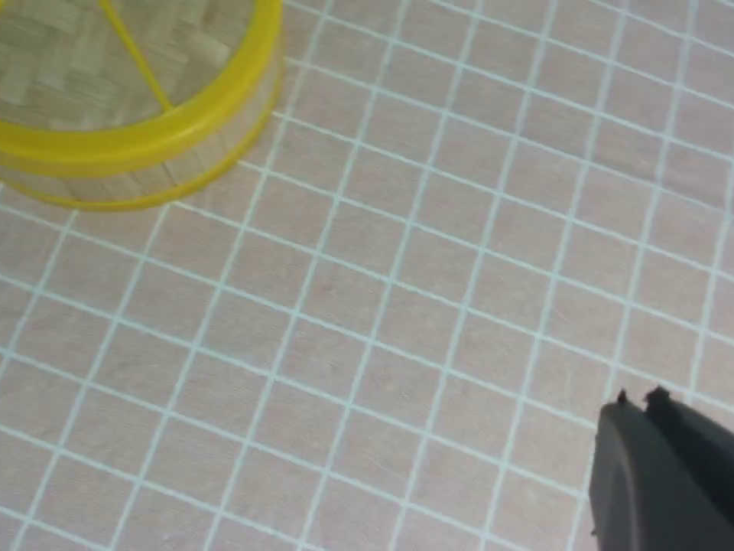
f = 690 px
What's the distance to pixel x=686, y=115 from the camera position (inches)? About 18.5 in
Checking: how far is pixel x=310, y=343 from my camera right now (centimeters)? About 41.6 cm
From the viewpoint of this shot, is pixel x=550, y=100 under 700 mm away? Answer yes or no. Yes
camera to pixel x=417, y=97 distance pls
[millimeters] About 464 mm
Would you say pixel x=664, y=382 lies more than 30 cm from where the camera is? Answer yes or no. Yes
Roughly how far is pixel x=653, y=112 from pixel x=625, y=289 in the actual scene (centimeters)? About 12.7 cm
